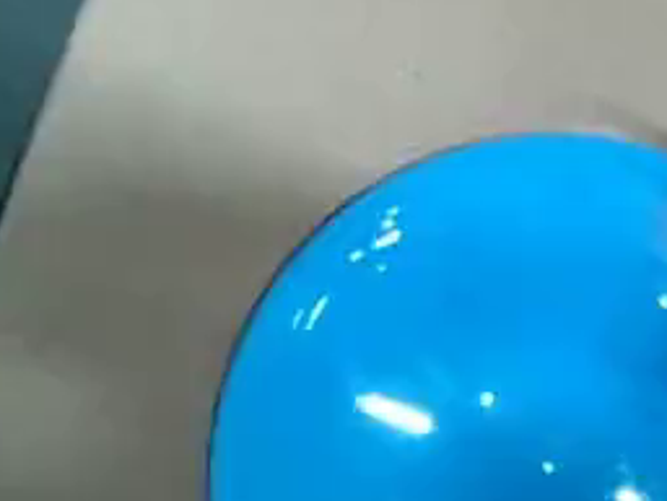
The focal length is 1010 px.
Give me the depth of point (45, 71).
About 0.195 metres
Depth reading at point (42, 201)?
About 0.195 metres
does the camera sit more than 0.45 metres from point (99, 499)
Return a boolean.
False
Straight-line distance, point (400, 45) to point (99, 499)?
About 0.104 metres
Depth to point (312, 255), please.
About 0.190 metres
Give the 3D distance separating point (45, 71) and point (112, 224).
About 0.029 metres
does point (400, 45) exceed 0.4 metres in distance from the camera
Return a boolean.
False
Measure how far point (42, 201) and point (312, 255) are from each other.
About 0.050 metres
